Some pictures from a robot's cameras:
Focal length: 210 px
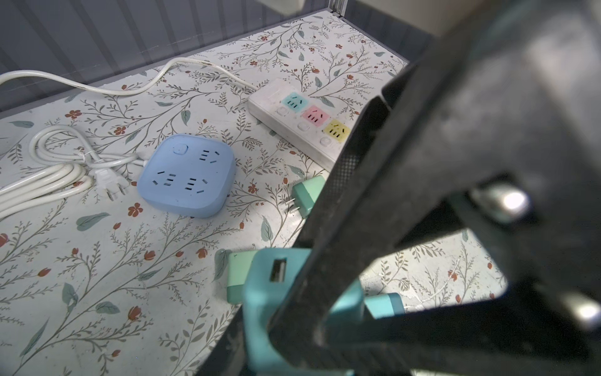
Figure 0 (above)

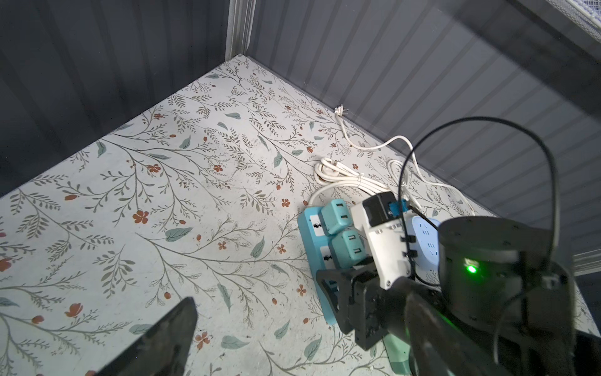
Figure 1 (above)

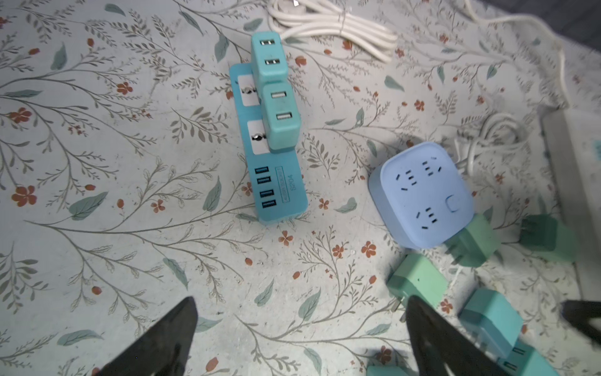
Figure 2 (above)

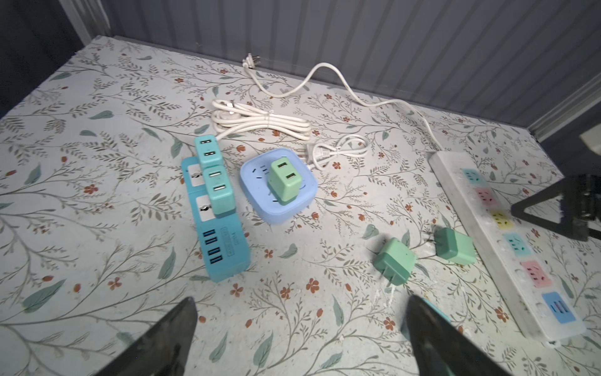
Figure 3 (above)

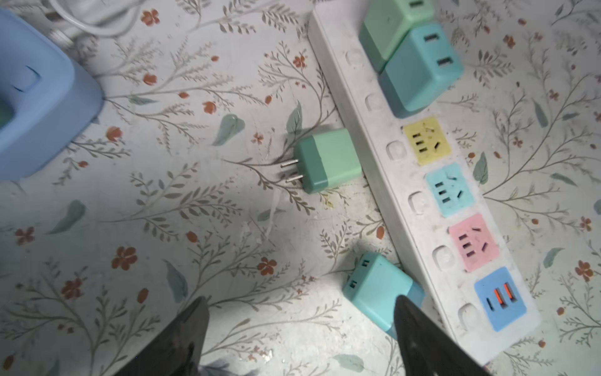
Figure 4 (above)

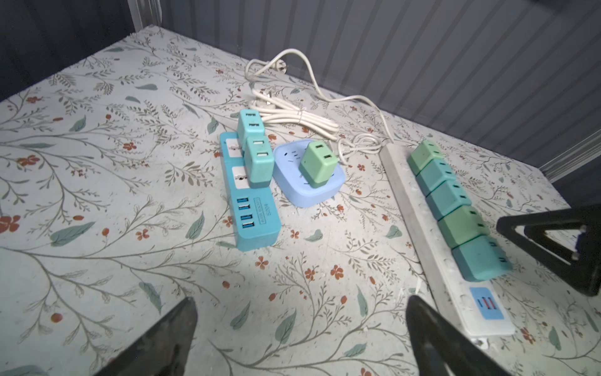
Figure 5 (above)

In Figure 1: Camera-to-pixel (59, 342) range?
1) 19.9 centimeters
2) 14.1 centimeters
1)
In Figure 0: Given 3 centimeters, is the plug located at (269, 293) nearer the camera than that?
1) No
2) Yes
1)
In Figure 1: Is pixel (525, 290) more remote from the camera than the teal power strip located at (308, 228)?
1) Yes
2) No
2)
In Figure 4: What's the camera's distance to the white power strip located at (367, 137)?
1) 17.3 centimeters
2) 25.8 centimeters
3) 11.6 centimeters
1)
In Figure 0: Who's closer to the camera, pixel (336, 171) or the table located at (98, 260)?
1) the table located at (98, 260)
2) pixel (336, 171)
2)
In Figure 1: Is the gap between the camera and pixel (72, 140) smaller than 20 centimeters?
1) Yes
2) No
2)
